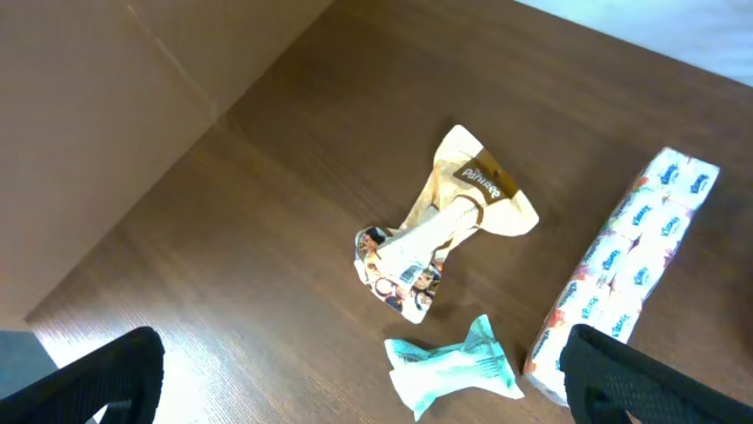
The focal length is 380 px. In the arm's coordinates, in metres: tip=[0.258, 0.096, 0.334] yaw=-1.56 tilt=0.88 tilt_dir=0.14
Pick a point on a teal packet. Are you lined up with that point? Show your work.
Teal packet: pixel (432, 372)
Where the gripper would land if it went straight down: (424, 370)
Gap right in the picture ≈ 0.008 m
Gap up in the picture ≈ -0.001 m
Picture right, in the arm's axes = (cos(yaw), sin(yaw)) = (cos(-1.56), sin(-1.56)) = (0.011, -1.000)
Picture up, in the arm's axes = (-sin(yaw), cos(yaw)) = (1.000, 0.011)
Move = gap right × picture right + gap up × picture up = 0.008 × (0.011, -1.000) + (-0.001) × (1.000, 0.011) = (-0.001, -0.008) m
Target = tip + move = (0.258, 0.096) + (-0.001, -0.008) = (0.257, 0.088) m
Length of the move = √((-0.001)² + (-0.008)²) = 0.008 m
Lined up (within 0.02 m)? 0.008 < 0.02, so yes
